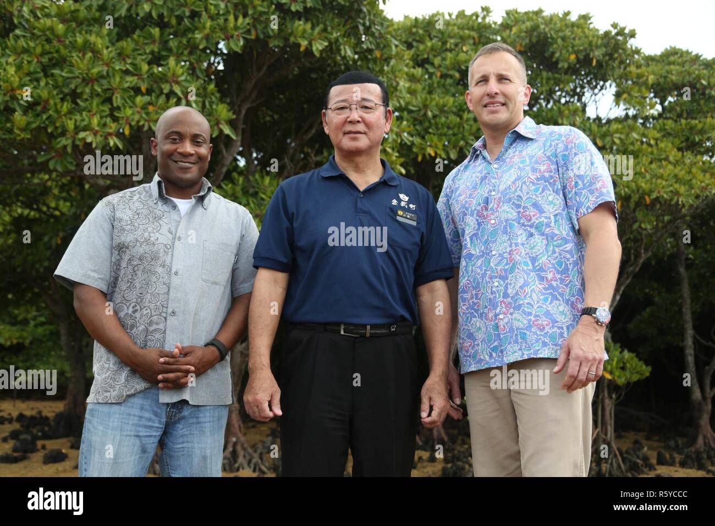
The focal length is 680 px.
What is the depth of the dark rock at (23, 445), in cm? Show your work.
Edge pixels: (12, 446), (37, 446)
Real size ≈ 34.5 cm
Size in pixels = 37 - 12 = 25 px
Distance from the camera = focal length × real size / size in pixels = 680 × 34.5 / 25 = 938.4 cm
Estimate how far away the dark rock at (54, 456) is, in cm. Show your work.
Edge pixels: (42, 457), (68, 455)
Real size ≈ 32.7 cm
Size in pixels = √((68 - 42)² + (457 - 455)²) = 26 px
Distance from the camera = focal length × real size / size in pixels = 680 × 32.7 / 26 = 855.2 cm
